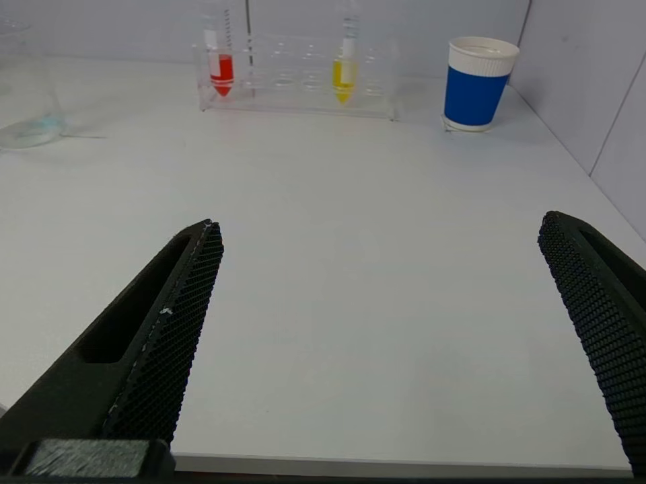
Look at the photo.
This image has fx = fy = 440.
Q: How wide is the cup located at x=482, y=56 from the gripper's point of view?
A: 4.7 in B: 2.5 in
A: B
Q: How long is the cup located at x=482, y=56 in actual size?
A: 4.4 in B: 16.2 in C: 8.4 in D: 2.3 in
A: A
